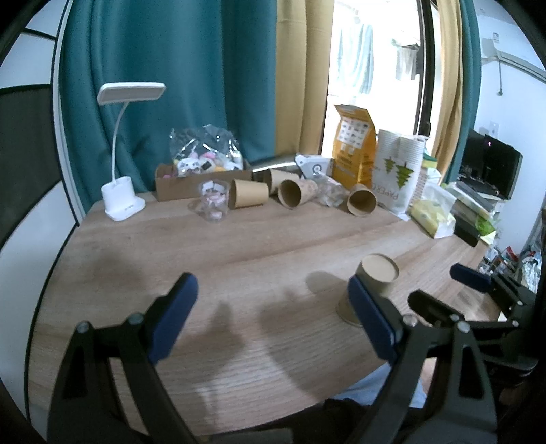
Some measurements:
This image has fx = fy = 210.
If you stretched a string from the cup @ [374, 277] straight to the spot at pixel [139, 278], how long would it be?

337 mm

Give the depth of the cup @ [374, 277] relative to the camera.

212 mm

How far away does the spot at pixel [351, 214] sit from the point where this was shot?

494 mm

Between the spot at pixel [208, 243] and the spot at pixel [119, 144], how far is it?

362 mm

Could you estimate how far the spot at pixel [403, 226] is from the camera?

455 mm

